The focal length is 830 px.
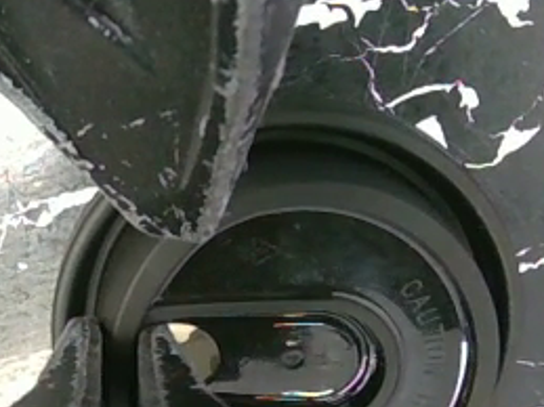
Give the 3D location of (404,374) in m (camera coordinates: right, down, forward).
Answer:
(0.023, 0.030, 0.150)

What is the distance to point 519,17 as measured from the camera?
25.5 cm

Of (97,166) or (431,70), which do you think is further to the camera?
(431,70)

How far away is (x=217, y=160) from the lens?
82 millimetres

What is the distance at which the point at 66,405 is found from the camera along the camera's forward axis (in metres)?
0.102

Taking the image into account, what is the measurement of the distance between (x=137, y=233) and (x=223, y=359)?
0.027m

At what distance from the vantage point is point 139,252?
0.450ft

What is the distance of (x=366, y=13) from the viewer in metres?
0.247

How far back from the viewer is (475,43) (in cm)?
25.5

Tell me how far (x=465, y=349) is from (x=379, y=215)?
0.100 feet

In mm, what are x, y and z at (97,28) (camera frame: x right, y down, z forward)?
(-16, -16, 74)

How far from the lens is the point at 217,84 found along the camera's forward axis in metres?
0.070

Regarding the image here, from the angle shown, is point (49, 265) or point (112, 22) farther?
point (49, 265)

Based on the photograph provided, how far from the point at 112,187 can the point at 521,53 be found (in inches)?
7.41

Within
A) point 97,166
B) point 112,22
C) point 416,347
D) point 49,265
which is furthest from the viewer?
point 49,265

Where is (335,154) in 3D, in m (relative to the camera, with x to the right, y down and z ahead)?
(0.010, -0.008, 0.144)

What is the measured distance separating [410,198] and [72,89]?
73mm

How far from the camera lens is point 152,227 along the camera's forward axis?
104mm

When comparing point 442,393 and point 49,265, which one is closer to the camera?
point 442,393

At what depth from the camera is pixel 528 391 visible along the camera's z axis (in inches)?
11.37

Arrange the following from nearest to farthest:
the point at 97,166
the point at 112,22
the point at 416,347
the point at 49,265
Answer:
the point at 112,22, the point at 97,166, the point at 416,347, the point at 49,265

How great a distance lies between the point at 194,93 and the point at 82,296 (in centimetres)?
8.3

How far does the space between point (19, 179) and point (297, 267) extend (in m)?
0.129
